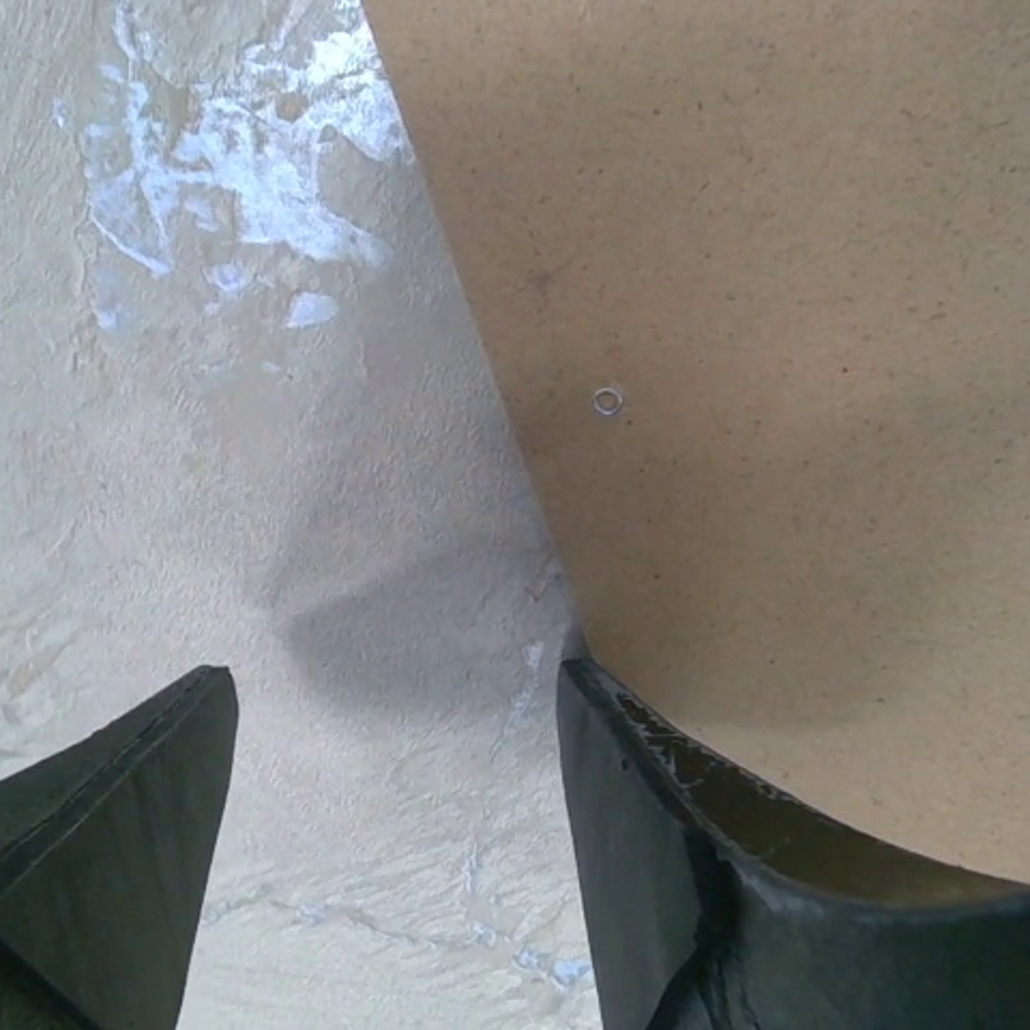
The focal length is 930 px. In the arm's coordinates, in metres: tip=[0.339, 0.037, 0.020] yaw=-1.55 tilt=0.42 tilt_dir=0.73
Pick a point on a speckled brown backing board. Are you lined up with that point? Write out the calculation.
Speckled brown backing board: at (923, 237)
Going straight down, the gripper lands at: (417, 643)
Error right in the picture: about 0.062 m
Error up in the picture: about 0.073 m
Picture right, in the arm's axes = (cos(yaw), sin(yaw)) = (cos(-1.55), sin(-1.55)) = (0.021, -1.000)
Picture up, in the arm's axes = (-sin(yaw), cos(yaw)) = (1.000, 0.021)
Move = error right * picture right + error up * picture up = 0.062 * (0.021, -1.000) + 0.073 * (1.000, 0.021) = (0.074, -0.060) m
New position = tip + move = (0.339, 0.037) + (0.074, -0.060) = (0.413, -0.023) m
Length of the move = sqrt(0.074^2 + (-0.060)^2) = 0.095 m
Lined up (within 0.02 m)? 0.095 >= 0.02, so no
